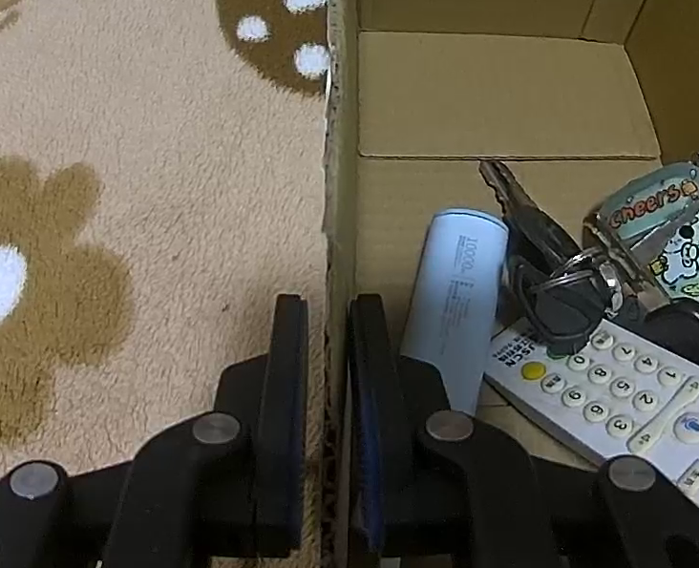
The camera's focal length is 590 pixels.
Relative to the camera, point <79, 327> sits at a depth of 19.9 cm.
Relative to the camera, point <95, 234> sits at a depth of 21.4 cm.
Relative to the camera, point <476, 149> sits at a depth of 22.6 cm.
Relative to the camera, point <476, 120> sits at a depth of 23.1 cm.
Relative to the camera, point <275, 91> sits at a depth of 23.8 cm.
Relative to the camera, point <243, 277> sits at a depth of 20.6 cm.
